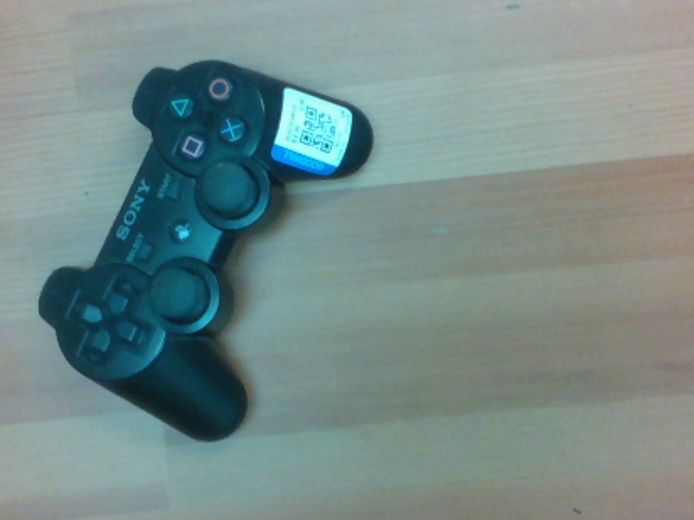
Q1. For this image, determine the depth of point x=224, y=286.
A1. 39.7 cm

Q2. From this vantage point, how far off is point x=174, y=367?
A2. 38.4 cm

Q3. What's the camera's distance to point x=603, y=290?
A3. 41.9 cm

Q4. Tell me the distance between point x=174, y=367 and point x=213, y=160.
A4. 8.0 cm

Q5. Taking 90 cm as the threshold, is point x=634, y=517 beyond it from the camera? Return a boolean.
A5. false

